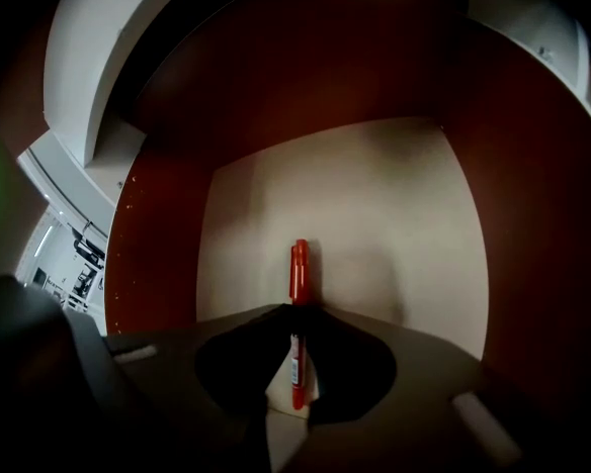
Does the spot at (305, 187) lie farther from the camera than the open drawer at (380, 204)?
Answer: yes
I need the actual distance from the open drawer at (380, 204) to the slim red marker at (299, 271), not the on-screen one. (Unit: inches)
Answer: 3.3
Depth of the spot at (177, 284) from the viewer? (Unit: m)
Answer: 0.147
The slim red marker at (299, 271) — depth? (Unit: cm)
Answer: 11.3
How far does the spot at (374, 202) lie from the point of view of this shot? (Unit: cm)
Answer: 11.2
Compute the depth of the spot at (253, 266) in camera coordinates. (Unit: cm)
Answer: 14.0
